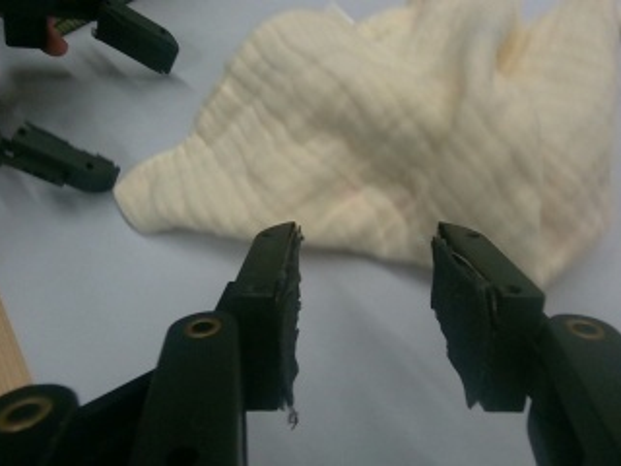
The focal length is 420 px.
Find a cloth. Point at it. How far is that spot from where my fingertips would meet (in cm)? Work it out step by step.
Where the fingertips would meet: at (364, 257), depth ~ 11.2 cm
Cloth: at (406, 127), depth ~ 13.0 cm
Ahead = object depth - fingertip depth = 13.0 - 11.2 = 1.8 cm
Right of the fingertips ~ 1.4 cm
Down from the fingertips ~ -3.9 cm
Distance = sqrt(ahead**2 + right**2 + down**2) = sqrt(1.8**2 + 1.4**2 + (-3.9)**2) = 4.5 cm
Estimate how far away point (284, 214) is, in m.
0.155
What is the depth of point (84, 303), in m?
0.172
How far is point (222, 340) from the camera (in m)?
0.064
